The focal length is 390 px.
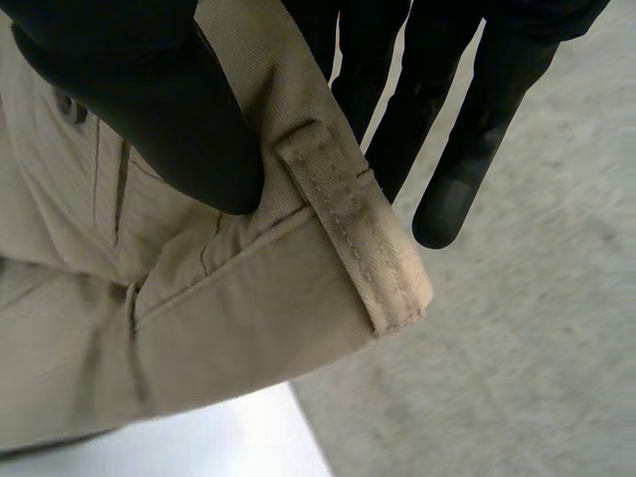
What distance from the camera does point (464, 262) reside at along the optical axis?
60.5 centimetres

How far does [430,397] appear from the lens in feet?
2.04

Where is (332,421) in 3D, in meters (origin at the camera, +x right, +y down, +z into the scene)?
(0.031, 0.327, 0.684)

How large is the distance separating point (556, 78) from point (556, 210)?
0.19m

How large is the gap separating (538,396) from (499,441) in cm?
9.1

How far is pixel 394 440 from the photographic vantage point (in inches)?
25.13

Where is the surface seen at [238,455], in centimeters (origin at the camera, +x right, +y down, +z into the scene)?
(-10.1, 29.2, 51.5)

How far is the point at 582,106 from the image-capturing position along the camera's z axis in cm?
54.3

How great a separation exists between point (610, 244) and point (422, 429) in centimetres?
38.8

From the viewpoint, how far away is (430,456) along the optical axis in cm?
61.5

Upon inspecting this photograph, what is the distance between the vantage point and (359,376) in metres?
0.67

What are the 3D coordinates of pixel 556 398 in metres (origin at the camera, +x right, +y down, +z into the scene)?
(0.342, 0.232, 0.548)

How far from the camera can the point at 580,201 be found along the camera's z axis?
0.54m

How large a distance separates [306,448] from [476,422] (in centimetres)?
27.5

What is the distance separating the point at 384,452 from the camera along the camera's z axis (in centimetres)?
64.3

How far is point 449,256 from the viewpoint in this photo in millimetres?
615

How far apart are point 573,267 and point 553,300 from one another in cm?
5.4

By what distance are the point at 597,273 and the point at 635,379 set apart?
14.3 centimetres
